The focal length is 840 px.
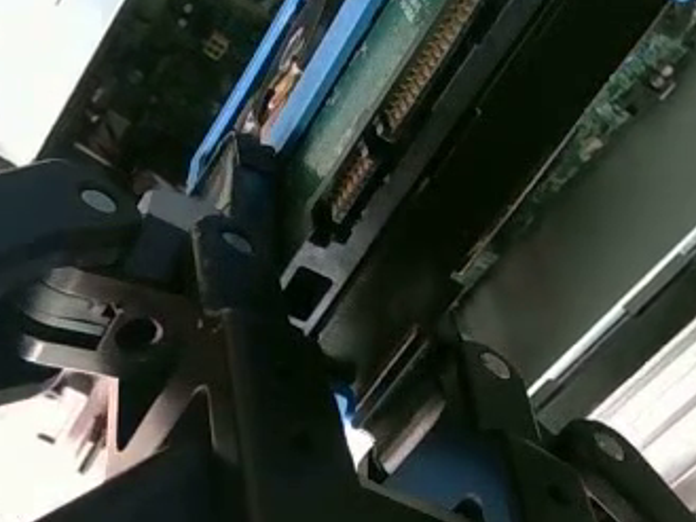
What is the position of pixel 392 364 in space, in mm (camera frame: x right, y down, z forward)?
(7, 16, 134)

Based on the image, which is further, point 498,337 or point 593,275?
point 498,337

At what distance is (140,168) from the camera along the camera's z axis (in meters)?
0.402

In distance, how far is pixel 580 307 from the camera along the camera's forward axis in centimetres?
39.5

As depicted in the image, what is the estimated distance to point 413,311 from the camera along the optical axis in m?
0.134

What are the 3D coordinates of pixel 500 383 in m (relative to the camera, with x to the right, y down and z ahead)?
(0.022, 0.018, 0.125)

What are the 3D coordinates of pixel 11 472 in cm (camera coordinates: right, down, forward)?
(-25.6, 16.1, 61.5)

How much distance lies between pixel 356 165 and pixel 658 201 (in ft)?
1.019

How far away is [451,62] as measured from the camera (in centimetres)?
11.9

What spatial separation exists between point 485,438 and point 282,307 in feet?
0.100

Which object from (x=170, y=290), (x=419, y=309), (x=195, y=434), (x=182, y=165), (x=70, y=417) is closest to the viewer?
(x=195, y=434)

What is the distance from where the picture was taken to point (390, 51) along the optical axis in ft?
0.448

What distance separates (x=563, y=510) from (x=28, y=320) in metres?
0.067

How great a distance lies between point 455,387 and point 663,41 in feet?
1.280

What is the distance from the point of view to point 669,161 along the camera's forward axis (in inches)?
16.63

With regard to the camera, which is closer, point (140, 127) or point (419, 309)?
point (419, 309)

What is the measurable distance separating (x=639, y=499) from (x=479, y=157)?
51mm

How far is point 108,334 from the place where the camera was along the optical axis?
0.348 feet

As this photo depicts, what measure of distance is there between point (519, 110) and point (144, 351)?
0.062 metres

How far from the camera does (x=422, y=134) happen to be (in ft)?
0.405

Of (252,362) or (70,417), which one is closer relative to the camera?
(252,362)

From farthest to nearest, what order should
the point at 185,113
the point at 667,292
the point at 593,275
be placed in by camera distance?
the point at 185,113 → the point at 593,275 → the point at 667,292

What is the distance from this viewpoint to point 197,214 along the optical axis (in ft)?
0.404
